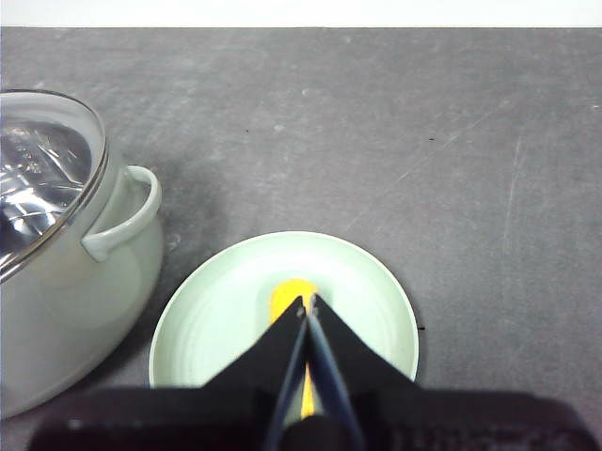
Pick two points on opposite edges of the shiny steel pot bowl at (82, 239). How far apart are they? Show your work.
Real size: about 21.2 cm
Edge pixels: (81, 102), (81, 377)
Apparent size = 377 - 102 = 275 px
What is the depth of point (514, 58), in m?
0.59
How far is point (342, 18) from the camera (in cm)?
69.9
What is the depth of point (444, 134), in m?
0.50
